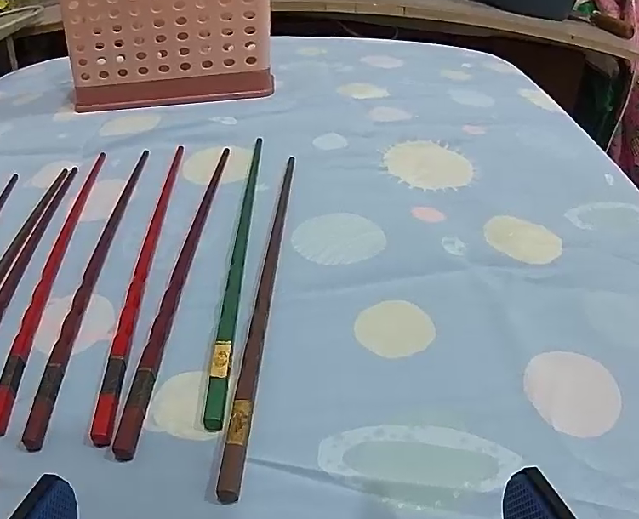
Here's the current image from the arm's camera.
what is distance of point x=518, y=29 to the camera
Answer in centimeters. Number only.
74.2
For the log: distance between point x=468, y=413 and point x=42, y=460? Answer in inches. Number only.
6.5
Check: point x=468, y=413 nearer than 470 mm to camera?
yep
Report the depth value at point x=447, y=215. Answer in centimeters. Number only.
30.2
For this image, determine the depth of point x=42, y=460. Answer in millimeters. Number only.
168
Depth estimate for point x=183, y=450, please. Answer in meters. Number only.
0.177
